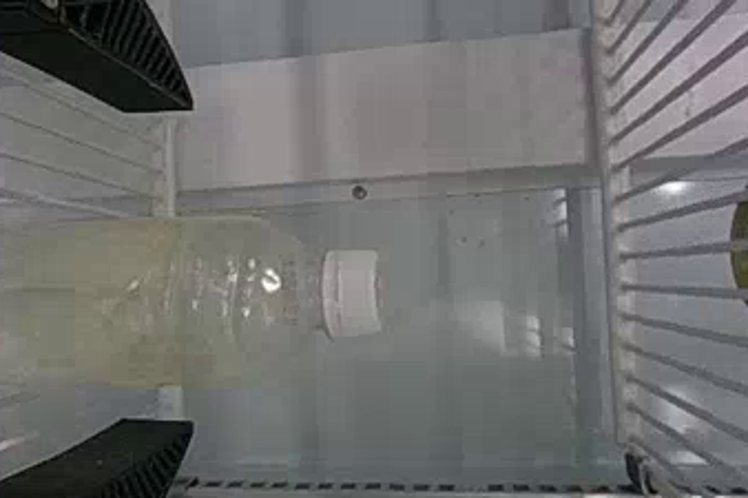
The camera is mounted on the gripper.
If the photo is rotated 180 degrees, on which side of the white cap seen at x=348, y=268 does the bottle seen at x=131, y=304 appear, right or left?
right
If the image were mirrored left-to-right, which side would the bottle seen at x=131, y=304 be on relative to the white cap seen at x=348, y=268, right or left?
right
